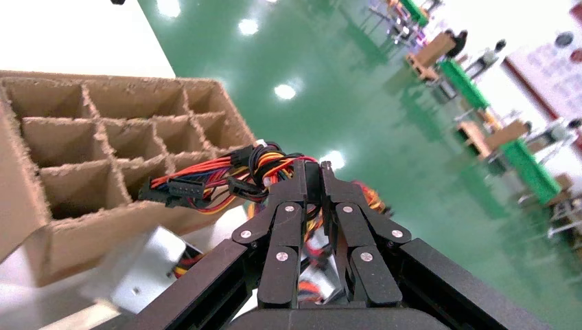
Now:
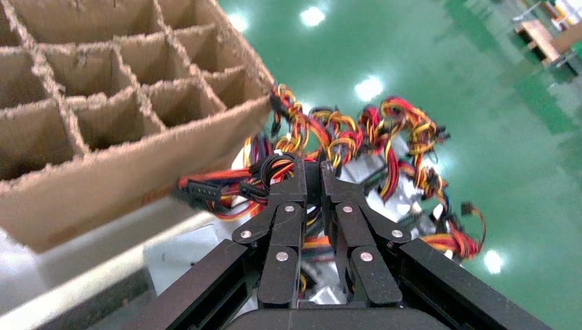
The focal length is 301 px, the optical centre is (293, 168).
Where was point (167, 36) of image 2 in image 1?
[190, 118]
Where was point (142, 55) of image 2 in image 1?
[170, 130]
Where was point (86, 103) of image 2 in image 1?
[130, 164]
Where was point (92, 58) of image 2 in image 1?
[133, 130]
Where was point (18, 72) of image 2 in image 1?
[80, 136]
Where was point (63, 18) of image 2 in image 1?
[115, 98]
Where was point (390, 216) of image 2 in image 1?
hidden
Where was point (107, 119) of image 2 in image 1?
[137, 176]
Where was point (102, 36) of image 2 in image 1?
[137, 111]
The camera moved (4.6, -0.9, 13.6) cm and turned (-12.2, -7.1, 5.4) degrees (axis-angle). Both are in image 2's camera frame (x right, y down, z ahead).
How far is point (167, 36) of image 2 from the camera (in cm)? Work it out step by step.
In image 1: (190, 118)
Lens distortion: small
Corrected for the turn = (190, 118) rotated by (12.2, 7.1, -5.4) degrees = (218, 60)
Shift in x = 218 - 167 = 51 px
Pixels from centre = 218 - 293 = -75 px
Depth = (focal length × move right - pixels from centre × move ahead) / shift = (301 × 4.6 - (-75) × 13.6) / 51 = (1384.6 - (-1020)) / 51 = 2404.6 / 51 = 47.1 cm
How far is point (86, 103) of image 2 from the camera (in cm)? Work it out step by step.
In image 1: (130, 164)
Lens distortion: small
Corrected for the turn = (130, 164) rotated by (12.2, 7.1, -5.4) degrees = (170, 114)
Shift in x = 170 - 86 = 84 px
Pixels from centre = 170 - 293 = -123 px
Depth = (focal length × move right - pixels from centre × move ahead) / shift = (301 × 4.6 - (-123) × 13.6) / 84 = (1384.6 - (-1672.8)) / 84 = 3057.4 / 84 = 36.4 cm
